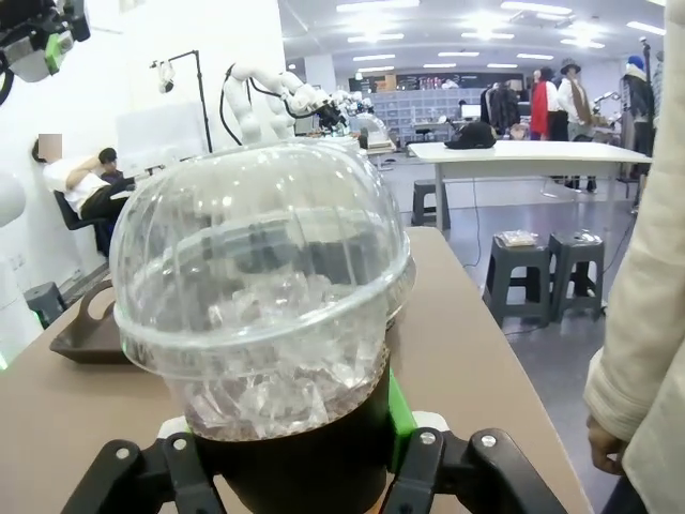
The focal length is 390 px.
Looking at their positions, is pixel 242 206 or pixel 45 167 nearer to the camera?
pixel 242 206

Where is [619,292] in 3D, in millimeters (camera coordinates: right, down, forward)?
(262, 25, 302)

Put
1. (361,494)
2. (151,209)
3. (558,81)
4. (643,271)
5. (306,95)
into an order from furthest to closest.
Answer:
(558,81)
(306,95)
(643,271)
(361,494)
(151,209)

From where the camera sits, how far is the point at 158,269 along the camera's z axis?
0.09m

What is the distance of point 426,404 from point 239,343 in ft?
0.73

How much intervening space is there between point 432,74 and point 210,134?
412.8 centimetres

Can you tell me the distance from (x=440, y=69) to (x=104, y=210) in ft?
16.02

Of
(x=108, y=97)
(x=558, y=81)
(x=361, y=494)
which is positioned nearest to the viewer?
(x=361, y=494)

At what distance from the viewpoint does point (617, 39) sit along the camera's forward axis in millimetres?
4342

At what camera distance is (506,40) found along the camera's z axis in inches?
187.69

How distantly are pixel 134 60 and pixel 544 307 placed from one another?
4.44 m

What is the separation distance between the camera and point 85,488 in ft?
0.23

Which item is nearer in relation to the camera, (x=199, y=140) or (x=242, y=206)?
(x=242, y=206)

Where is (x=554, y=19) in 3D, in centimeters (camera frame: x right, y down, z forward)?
(326.1, -379.7, 444.8)

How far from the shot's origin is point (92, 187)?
2459mm

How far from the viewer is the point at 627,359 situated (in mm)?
281

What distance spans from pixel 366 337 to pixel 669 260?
29.9 cm

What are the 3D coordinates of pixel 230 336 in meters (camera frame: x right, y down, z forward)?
(-0.025, 0.016, 0.083)

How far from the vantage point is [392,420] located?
109 mm

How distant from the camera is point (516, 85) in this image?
5.13 m

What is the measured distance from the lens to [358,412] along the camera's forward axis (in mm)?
95

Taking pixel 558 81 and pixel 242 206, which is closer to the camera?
pixel 242 206

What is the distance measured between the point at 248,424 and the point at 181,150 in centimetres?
239.6
